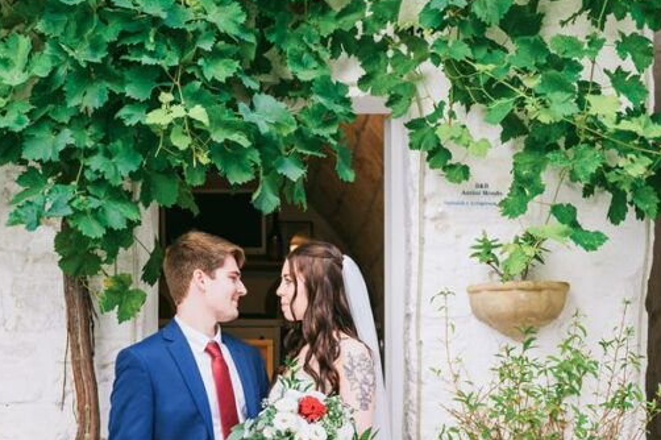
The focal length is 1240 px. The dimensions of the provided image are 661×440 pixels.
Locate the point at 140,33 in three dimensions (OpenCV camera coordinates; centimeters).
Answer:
(-63, -62, 408)

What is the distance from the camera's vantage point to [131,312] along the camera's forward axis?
14.1ft

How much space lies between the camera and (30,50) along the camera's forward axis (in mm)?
4200

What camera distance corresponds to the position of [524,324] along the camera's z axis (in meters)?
4.36

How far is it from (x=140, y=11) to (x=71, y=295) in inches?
40.9

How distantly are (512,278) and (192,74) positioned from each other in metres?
1.34

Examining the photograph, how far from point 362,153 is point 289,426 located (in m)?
3.20

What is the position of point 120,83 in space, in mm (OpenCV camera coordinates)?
(-701, -455, 4105)

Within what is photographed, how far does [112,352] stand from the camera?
4.46 m

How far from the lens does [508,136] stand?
445 cm

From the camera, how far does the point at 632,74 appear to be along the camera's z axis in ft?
14.6

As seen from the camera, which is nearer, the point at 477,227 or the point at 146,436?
the point at 146,436

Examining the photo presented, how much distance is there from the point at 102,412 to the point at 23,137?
1.06 m

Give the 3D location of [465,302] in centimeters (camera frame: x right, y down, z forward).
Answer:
(49, 30, 454)

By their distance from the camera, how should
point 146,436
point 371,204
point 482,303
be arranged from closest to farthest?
point 146,436 < point 482,303 < point 371,204

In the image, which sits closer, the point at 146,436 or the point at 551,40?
the point at 146,436

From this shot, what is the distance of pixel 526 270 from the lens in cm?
444

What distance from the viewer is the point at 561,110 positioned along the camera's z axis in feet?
14.1

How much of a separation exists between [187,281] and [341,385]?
599 millimetres

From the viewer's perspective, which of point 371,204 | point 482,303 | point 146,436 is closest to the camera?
point 146,436

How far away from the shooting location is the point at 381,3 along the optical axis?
14.3 feet

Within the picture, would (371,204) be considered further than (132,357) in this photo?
Yes

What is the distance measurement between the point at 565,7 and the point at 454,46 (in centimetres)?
55
